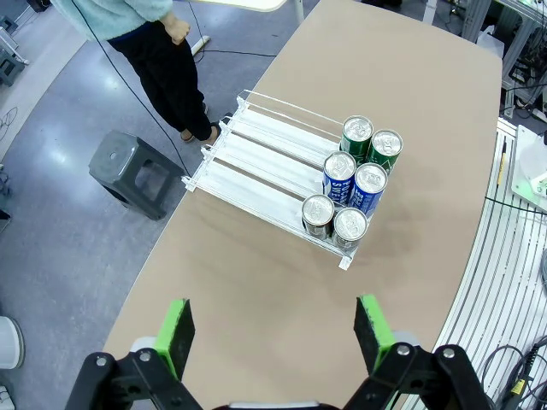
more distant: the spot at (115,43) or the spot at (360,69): spot at (115,43)
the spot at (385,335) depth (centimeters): 10.7
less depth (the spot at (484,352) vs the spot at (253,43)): spot at (484,352)
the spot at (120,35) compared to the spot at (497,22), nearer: spot at (120,35)
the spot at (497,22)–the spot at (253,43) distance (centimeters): 178.8
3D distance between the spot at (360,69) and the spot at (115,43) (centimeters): 87.5
